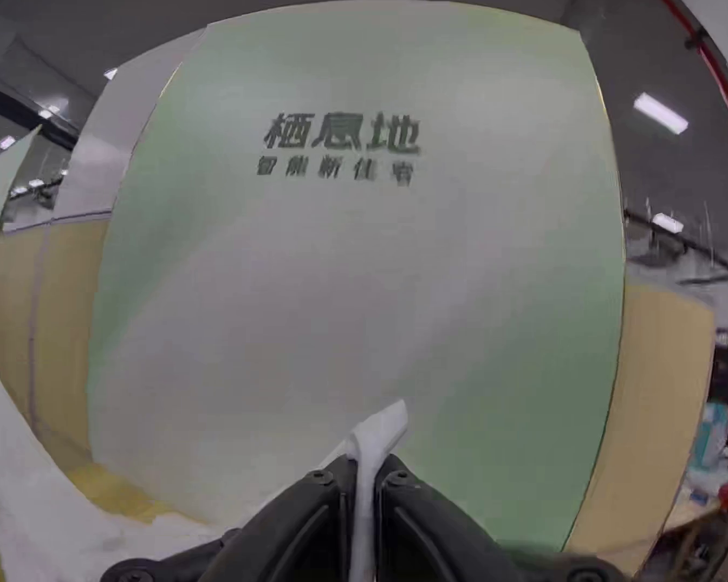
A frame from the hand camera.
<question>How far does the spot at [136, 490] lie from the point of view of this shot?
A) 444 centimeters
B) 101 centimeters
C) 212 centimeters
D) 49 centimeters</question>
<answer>D)</answer>
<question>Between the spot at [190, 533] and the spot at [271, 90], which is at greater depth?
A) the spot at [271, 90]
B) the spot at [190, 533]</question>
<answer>A)</answer>
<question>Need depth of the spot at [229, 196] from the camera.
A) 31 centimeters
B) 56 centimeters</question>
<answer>B)</answer>
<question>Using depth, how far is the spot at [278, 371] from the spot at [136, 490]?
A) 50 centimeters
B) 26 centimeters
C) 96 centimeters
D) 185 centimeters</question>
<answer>A)</answer>
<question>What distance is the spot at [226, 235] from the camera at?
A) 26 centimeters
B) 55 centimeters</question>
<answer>B)</answer>
